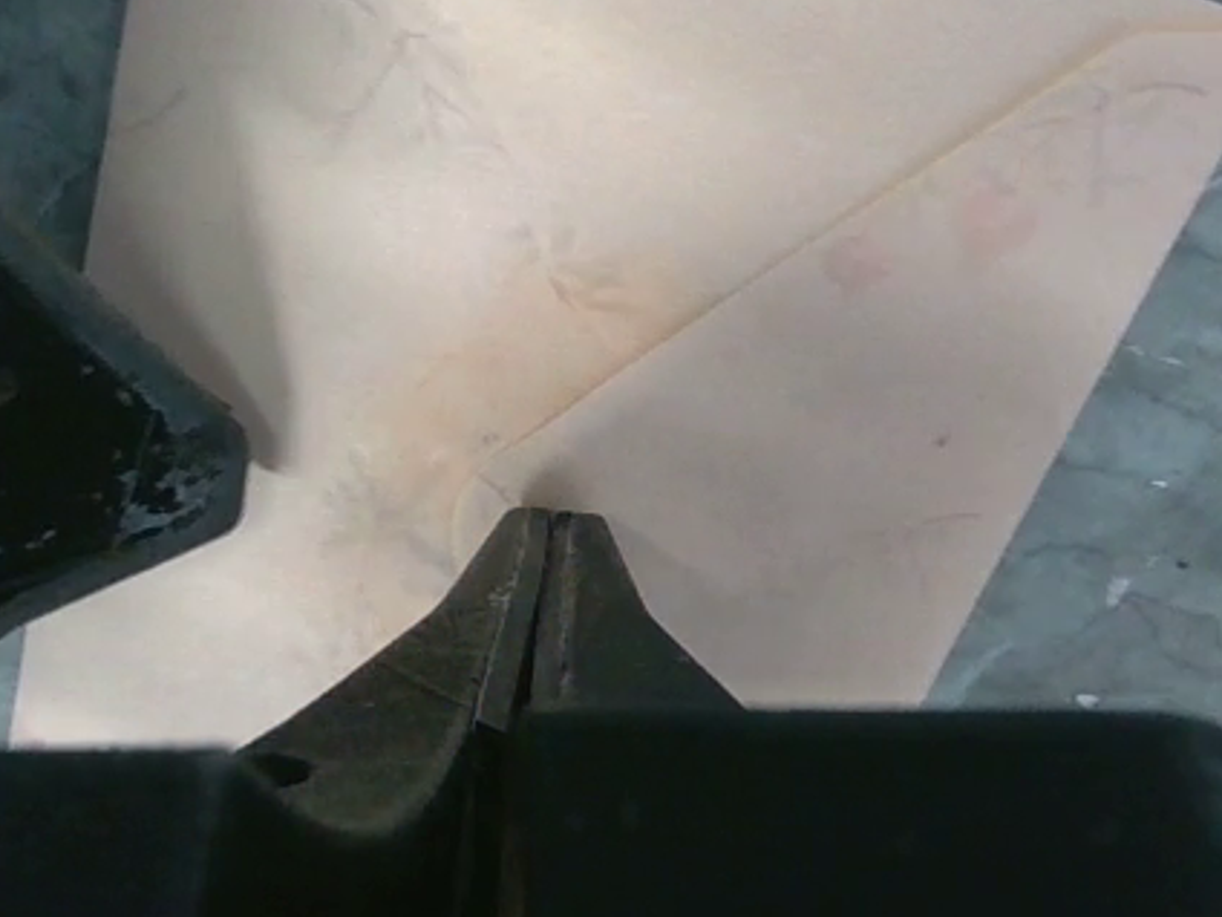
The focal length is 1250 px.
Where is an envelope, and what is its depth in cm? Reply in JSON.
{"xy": [655, 171], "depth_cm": 13.3}
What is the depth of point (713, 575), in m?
0.154
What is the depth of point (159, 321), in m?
0.141
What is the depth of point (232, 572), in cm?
15.5
